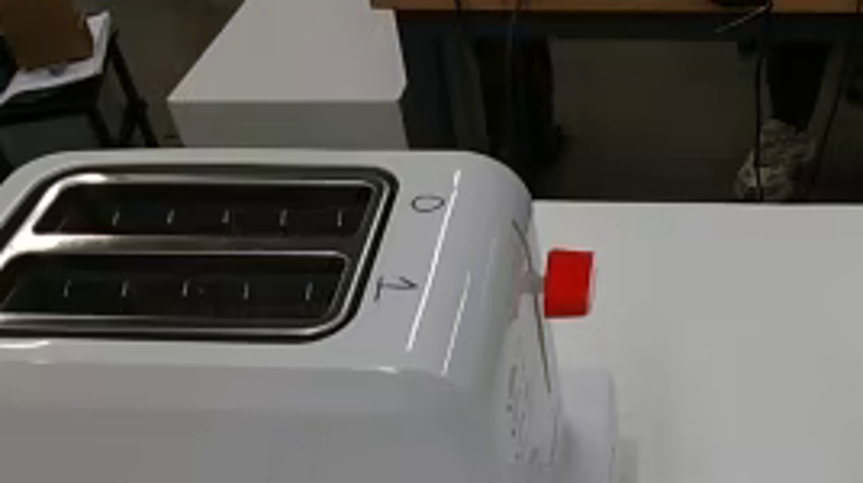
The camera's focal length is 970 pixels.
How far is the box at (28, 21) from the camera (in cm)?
197.8
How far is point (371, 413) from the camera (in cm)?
33.4
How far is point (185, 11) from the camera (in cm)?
330.9
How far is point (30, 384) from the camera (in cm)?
34.4
